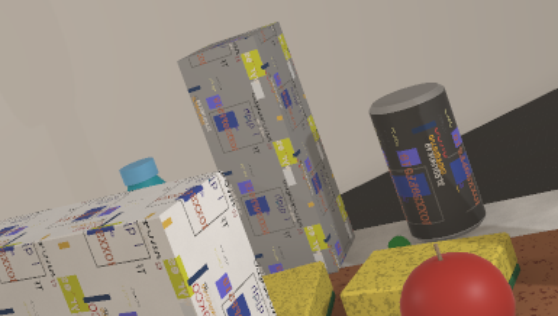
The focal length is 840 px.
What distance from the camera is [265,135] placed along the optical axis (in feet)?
2.265

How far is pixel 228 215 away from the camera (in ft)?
1.374

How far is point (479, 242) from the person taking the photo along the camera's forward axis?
0.588 m

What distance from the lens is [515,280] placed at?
57.9cm

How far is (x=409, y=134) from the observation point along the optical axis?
2.226 ft

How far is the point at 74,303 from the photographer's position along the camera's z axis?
1.366 feet

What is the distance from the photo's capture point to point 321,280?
63.3cm
